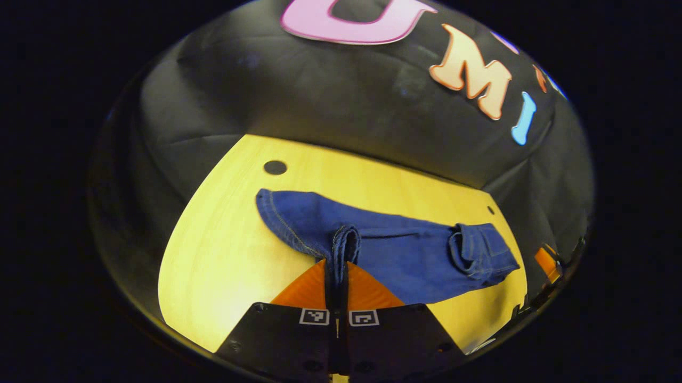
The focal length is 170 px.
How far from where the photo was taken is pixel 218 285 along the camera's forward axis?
15.5cm

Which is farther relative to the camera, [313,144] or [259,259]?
[313,144]

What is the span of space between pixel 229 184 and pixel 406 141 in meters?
0.447

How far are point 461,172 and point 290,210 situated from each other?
60.4 cm

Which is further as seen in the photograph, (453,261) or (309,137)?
(309,137)

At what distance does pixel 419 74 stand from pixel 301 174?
1.249 feet

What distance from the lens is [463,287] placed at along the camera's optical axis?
0.220 m

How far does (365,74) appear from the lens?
0.902 ft

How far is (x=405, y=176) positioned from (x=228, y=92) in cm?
54.4

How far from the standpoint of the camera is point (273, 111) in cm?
34.0

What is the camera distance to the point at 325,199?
298 millimetres

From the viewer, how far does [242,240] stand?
0.218 metres

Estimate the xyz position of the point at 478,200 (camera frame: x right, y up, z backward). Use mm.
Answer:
(585, -25, -547)

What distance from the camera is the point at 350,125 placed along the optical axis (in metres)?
0.388

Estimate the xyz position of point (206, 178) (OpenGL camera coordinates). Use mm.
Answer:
(-281, 40, -275)

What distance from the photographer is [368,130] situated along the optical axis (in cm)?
39.8

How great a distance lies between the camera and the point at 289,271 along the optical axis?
0.209 metres

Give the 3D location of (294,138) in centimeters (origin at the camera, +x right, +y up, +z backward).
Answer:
(-12.0, 16.9, -41.5)

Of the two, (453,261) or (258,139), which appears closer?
(453,261)

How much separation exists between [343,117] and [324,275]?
0.378m

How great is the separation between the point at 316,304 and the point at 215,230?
231 mm

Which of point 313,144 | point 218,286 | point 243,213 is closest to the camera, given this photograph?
point 218,286

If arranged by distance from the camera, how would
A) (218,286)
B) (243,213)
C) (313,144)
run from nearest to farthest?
(218,286)
(243,213)
(313,144)
